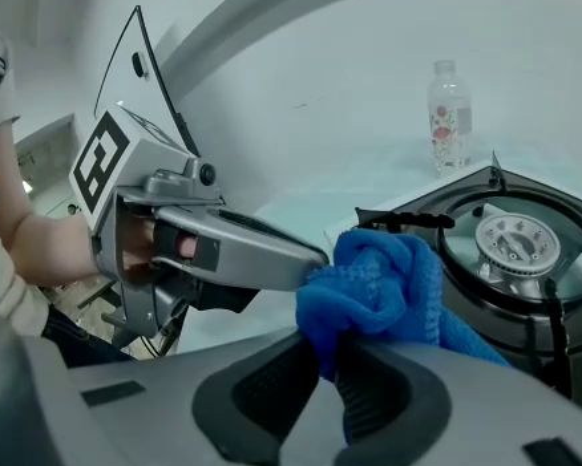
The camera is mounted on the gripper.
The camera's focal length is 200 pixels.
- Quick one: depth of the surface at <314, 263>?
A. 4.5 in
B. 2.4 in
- A
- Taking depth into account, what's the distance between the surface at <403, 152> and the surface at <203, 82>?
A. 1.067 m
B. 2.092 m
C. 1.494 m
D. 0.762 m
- A
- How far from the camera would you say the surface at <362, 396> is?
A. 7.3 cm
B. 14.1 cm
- A
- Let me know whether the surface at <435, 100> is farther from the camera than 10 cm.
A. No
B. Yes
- B
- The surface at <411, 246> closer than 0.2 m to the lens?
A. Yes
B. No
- A
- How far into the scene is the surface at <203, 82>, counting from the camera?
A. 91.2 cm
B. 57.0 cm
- A
